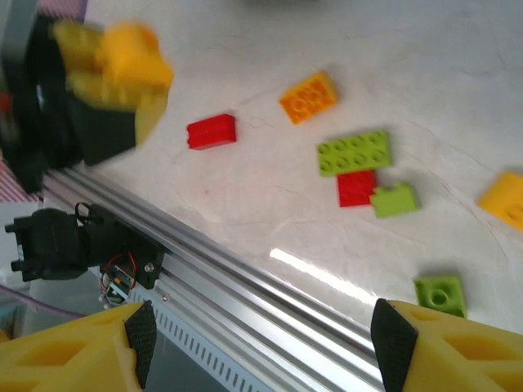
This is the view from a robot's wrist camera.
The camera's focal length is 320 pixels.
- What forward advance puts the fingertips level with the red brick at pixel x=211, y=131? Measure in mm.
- about 311 millimetres
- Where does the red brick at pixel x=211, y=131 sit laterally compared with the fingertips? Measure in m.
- left 0.058 metres
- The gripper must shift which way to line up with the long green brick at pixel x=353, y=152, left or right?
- right
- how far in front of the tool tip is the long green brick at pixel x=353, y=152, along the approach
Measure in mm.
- about 206 millimetres
